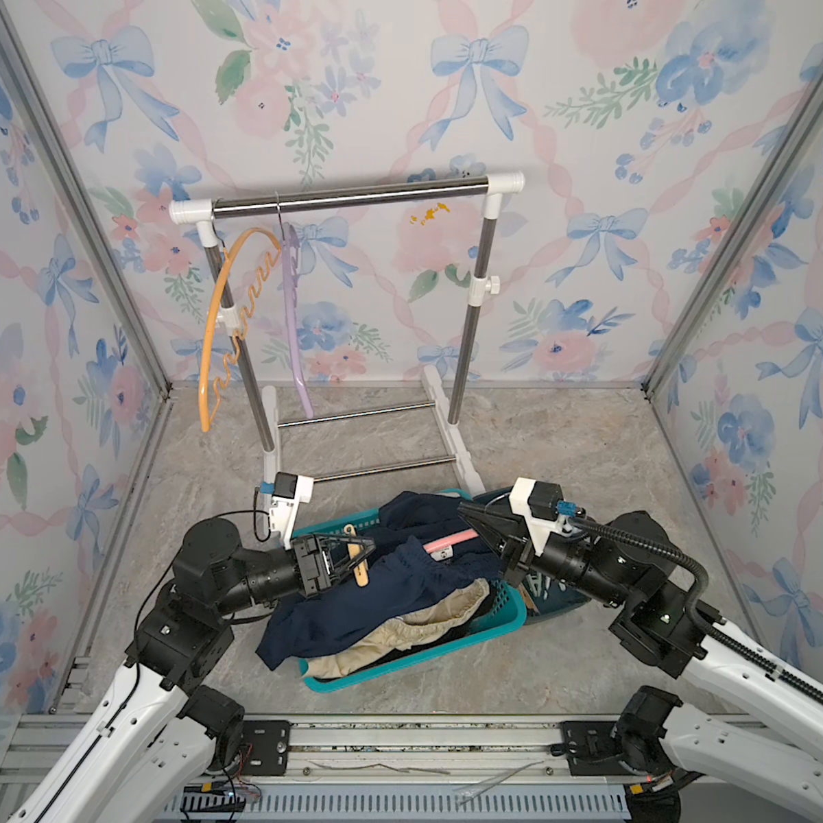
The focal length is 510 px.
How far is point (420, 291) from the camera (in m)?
1.082
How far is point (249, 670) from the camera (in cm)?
83.1
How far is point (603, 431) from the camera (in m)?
1.154
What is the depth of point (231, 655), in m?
0.845
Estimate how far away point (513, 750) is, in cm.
77.2
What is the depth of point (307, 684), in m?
0.714
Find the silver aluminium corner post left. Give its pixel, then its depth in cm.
(108, 252), 97.8 cm
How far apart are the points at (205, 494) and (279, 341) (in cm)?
38.3
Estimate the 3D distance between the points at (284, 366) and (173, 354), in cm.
25.8
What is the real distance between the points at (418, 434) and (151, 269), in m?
0.648
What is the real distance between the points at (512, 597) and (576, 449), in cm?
45.0
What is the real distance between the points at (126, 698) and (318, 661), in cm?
28.5
